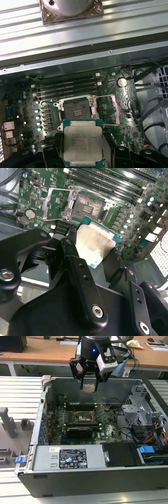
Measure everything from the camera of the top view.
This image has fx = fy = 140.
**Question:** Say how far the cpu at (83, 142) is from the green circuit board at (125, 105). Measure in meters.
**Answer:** 0.200

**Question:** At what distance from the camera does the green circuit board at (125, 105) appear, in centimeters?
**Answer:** 32.7

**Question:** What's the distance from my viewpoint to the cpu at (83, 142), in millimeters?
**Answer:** 153

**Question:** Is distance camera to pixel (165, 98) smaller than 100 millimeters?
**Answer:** nope

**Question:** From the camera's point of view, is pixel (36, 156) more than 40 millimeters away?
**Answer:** yep

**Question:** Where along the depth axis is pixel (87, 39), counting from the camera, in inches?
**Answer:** 14.3

